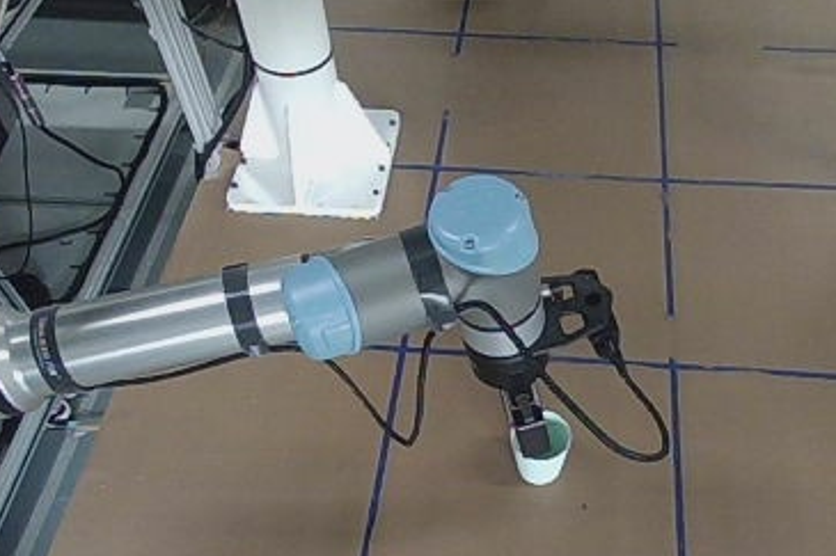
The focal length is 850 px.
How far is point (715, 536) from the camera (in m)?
1.086
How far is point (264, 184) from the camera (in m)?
1.436
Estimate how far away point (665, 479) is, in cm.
113.0
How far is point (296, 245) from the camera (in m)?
1.373
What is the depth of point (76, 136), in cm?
256.9
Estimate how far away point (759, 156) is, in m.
1.505
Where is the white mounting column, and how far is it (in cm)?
(303, 143), 136.0 cm
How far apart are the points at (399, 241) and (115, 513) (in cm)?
69.9
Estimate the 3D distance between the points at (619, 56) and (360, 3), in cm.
56.0
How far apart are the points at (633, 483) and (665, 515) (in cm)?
6.0
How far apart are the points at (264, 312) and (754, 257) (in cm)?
88.9
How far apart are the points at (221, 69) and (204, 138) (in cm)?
11.6
